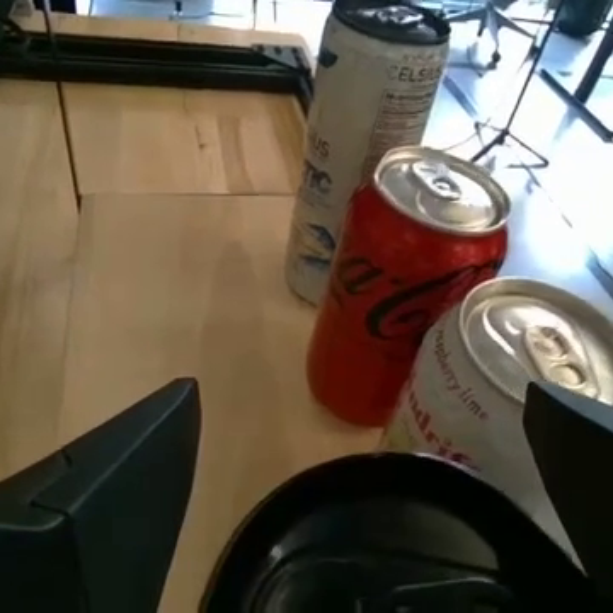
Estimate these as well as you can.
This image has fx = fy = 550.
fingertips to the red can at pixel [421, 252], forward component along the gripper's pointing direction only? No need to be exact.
10 cm.
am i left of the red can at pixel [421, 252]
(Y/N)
Y.
